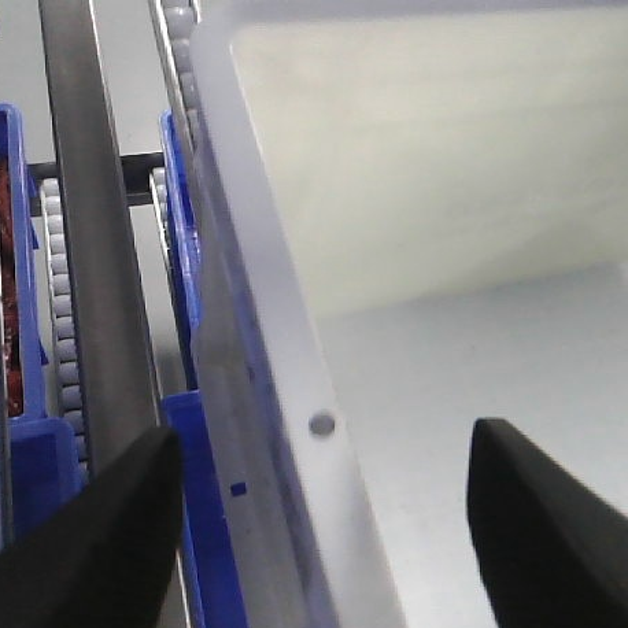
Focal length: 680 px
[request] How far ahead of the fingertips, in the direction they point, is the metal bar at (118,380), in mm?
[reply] About 227 millimeters.
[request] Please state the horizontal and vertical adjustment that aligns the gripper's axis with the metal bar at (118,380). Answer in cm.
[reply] Go 10.9 centimeters left and 10.5 centimeters down.
